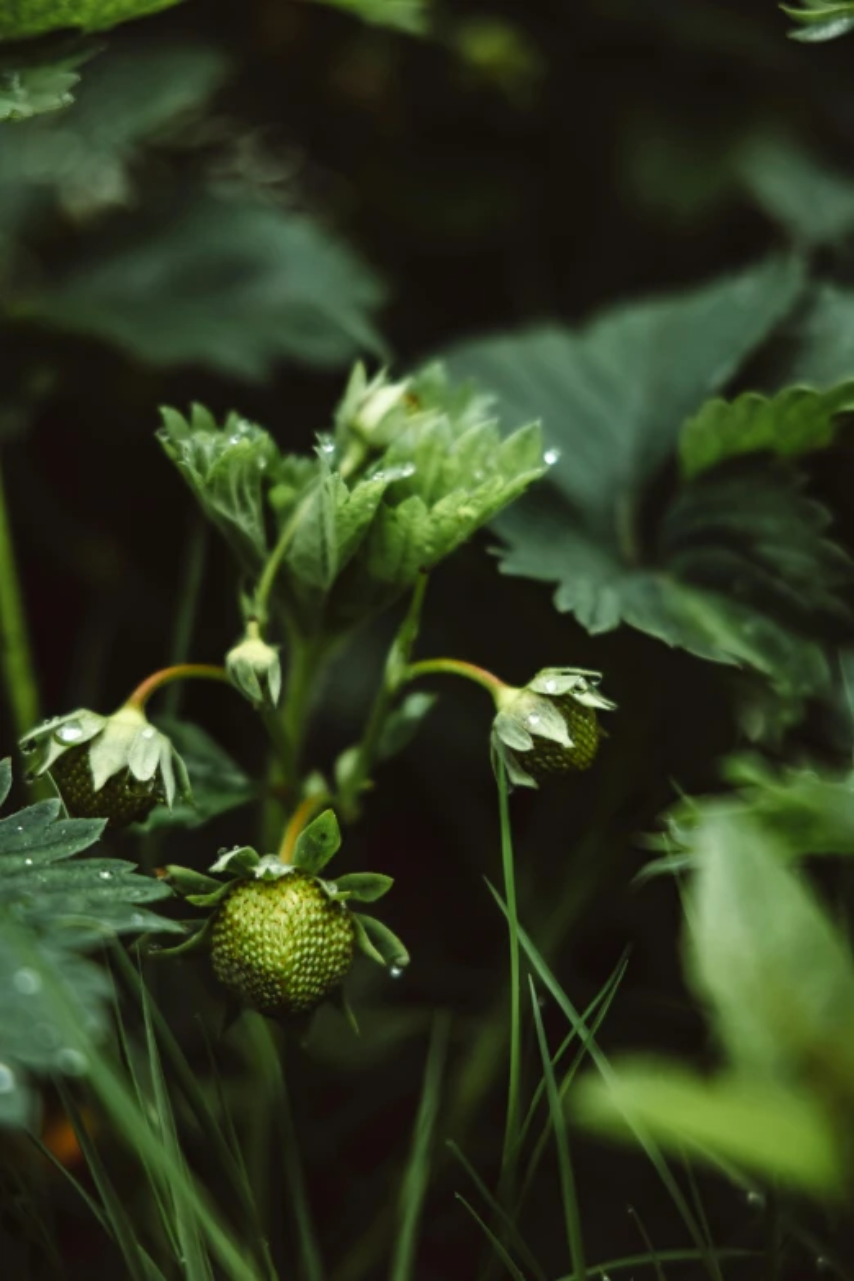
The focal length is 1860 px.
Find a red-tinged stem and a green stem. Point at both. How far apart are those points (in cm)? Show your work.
Red-tinged stem: pixel (174, 676), depth ≈ 17.9 cm
Green stem: pixel (516, 987), depth ≈ 16.3 cm
Difference in the image plane ≈ 4.2 cm
Depth difference = 17.9 - 16.3 = 1.6 cm
Distance = √(difference in the image plane² + depth difference²) = √(4.2² + 1.6²) = 4.5 cm
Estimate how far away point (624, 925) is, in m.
0.24
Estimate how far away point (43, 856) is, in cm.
16.1
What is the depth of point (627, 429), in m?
0.24
